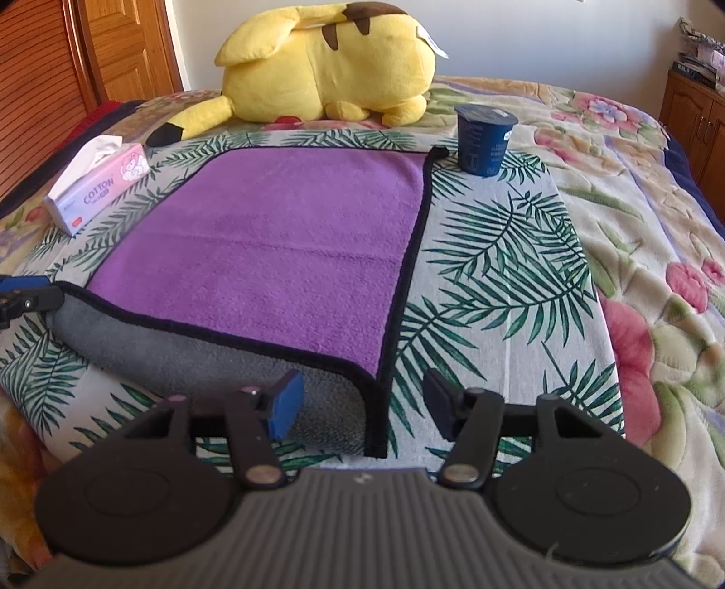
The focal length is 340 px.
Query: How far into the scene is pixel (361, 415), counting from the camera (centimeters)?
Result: Close to 15 cm.
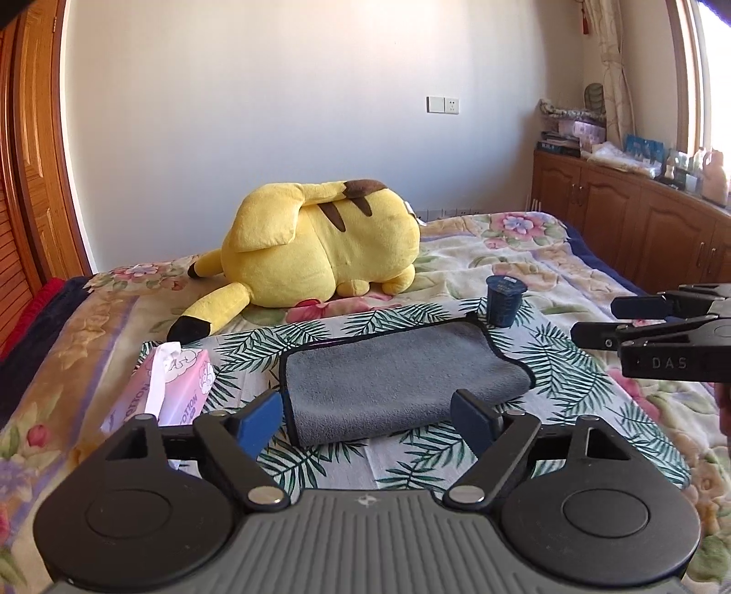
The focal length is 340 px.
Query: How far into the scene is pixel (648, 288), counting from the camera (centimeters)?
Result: Close to 105 cm.
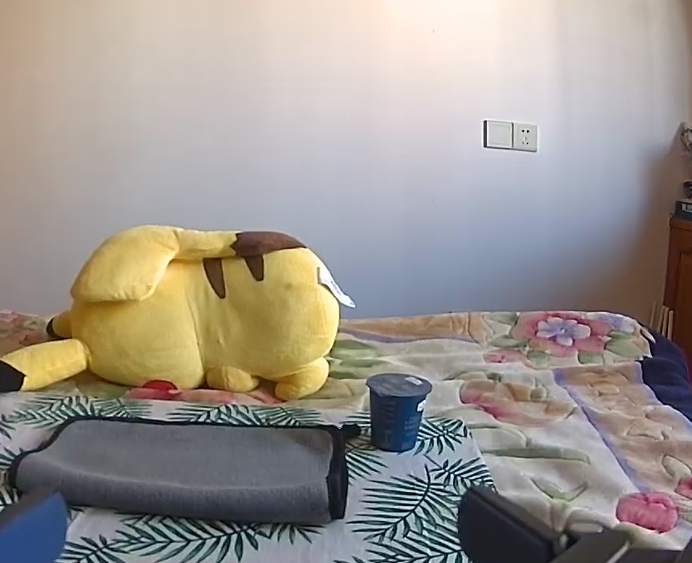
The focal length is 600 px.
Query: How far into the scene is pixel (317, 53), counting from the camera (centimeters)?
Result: Close to 171 cm.
